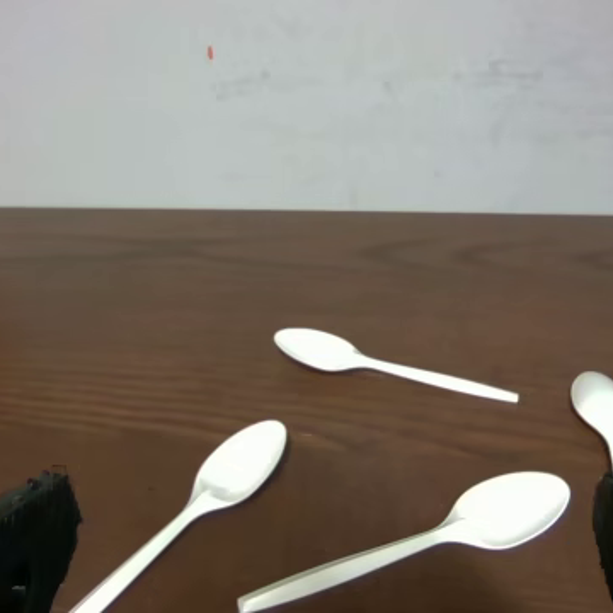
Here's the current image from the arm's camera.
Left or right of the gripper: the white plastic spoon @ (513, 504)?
right

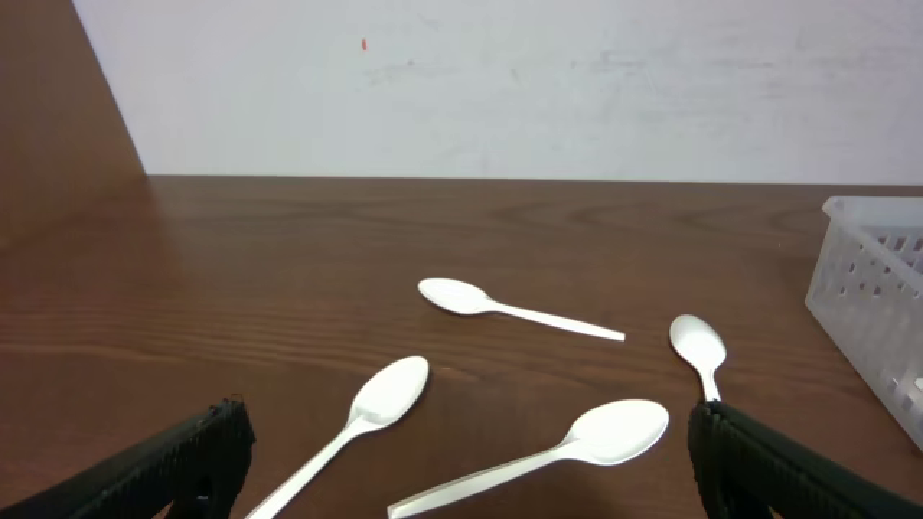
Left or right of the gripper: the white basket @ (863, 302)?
right

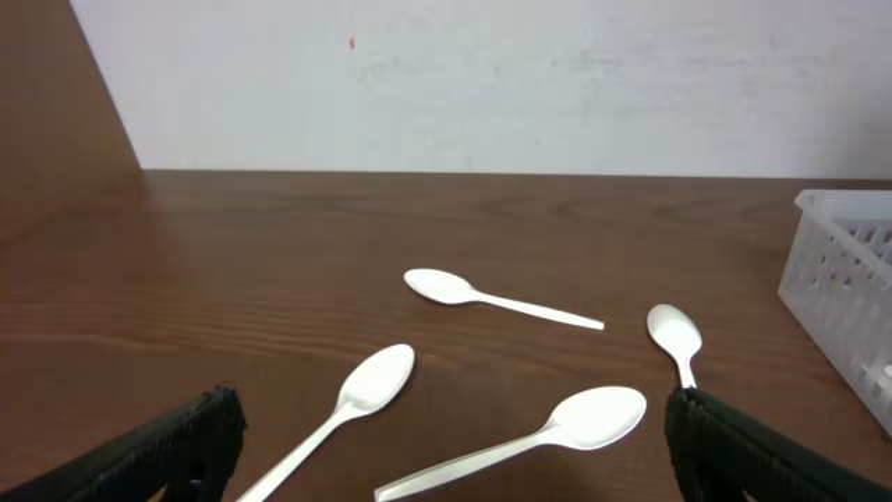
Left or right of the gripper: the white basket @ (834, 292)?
right

